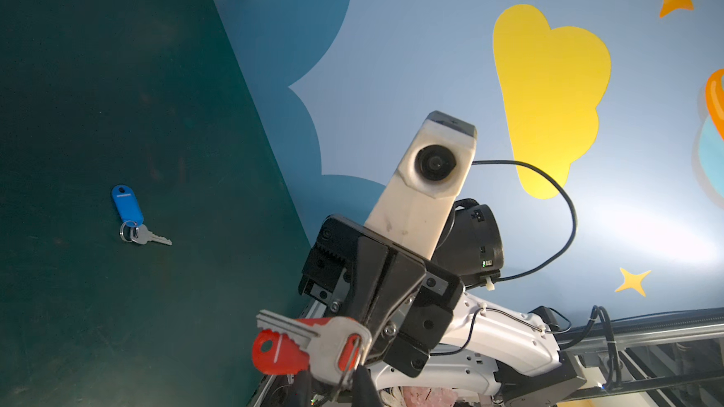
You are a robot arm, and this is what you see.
Prompt: Say whether the key at (142, 235) is less than 150 millimetres from the pincer tips.
Response: No.

Prompt: How far away is the blue tag at (126, 201) from the hand's fingertips? Answer in mm.
Response: 329 millimetres.

